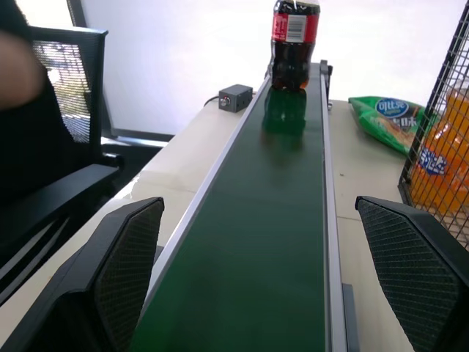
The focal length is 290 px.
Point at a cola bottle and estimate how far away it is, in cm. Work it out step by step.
Pixel: (295, 17)
Edge pixels: (271, 42), (314, 46)
Size in the image = √((314 − 271)² + (46 − 42)²) = 43 px
Physical size ≈ 5.6 cm
Distance = focal length × physical size / size in the image = 290 × 5.6 / 43 = 37.8 cm
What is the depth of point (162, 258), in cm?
14.9
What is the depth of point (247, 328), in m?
0.119
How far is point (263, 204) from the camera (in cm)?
18.7
